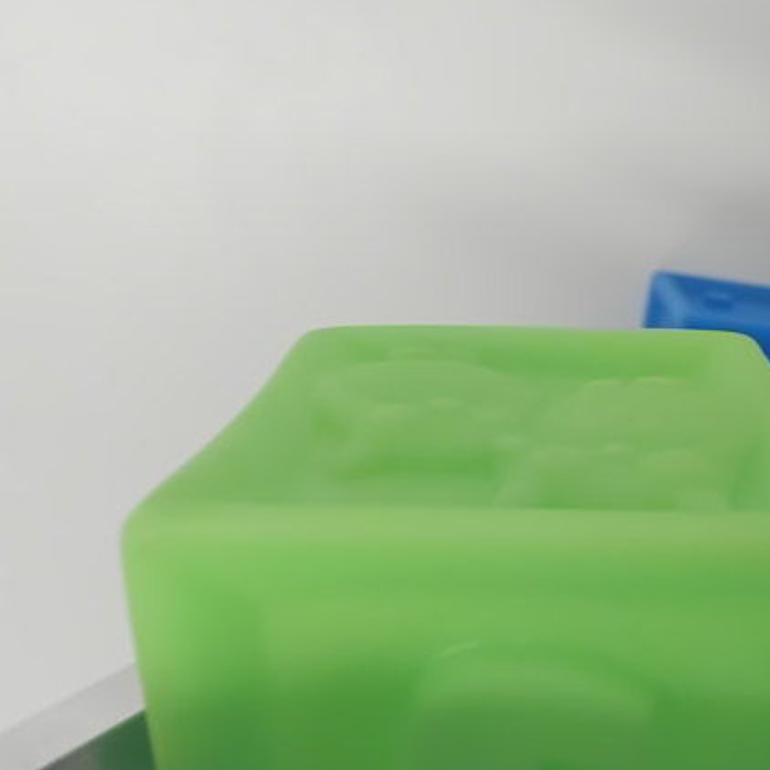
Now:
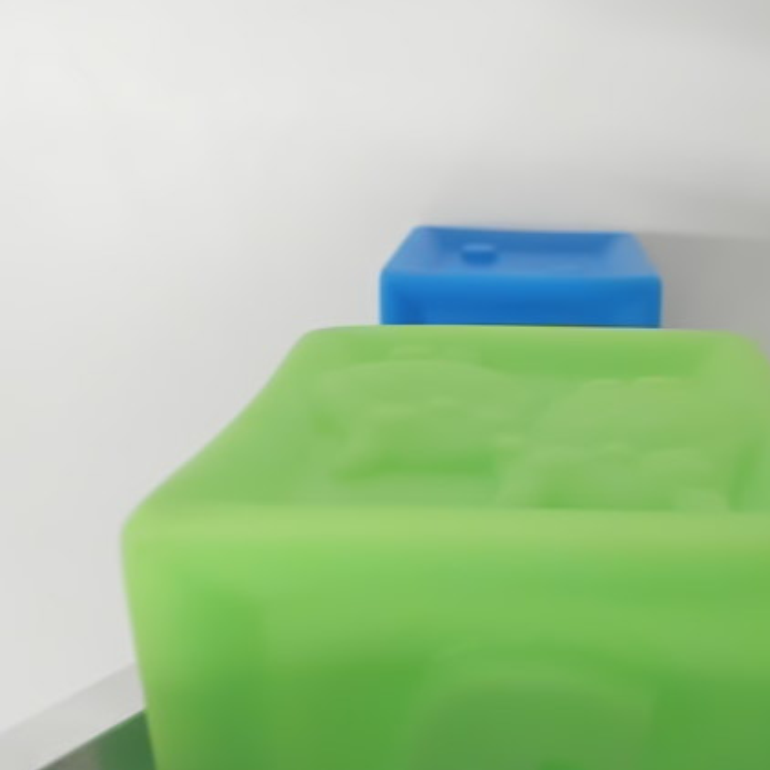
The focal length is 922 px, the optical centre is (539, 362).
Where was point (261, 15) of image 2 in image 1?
[563, 90]
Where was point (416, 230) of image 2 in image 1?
[658, 274]
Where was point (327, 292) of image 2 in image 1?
[573, 315]
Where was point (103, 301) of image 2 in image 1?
[389, 303]
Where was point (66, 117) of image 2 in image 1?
[389, 152]
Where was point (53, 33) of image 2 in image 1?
[393, 85]
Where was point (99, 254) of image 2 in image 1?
[394, 265]
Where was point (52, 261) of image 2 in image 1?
[354, 266]
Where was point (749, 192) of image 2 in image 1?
out of view
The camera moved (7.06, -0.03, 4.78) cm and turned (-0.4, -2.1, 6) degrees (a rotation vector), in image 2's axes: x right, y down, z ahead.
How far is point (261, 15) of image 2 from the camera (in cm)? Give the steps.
In image 1: (563, 90)
Lens distortion: small
Corrected for the turn = (563, 90) rotated by (0.4, 2.1, -6) degrees = (568, 80)
Shift in x = 568 − 261 = 307 px
Pixels from centre = 568 − 539 = 29 px
Depth = (focal length × move right − pixels from centre × move ahead) ÷ shift = (922 × 7.06 − 29 × 4.78) ÷ 307 = (6509.32 − 138.62) ÷ 307 = 6370.7 ÷ 307 = 20.8 cm
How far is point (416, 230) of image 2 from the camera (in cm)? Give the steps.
In image 1: (658, 274)
Lens distortion: small
Corrected for the turn = (658, 274) rotated by (0.4, 2.1, -6) degrees = (682, 253)
Shift in x = 682 − 416 = 266 px
Pixels from centre = 682 − 539 = 143 px
Depth = (focal length × move right − pixels from centre × move ahead) ÷ shift = (922 × 7.06 − 143 × 4.78) ÷ 266 = (6509.32 − 683.54) ÷ 266 = 5825.78 ÷ 266 = 21.9 cm
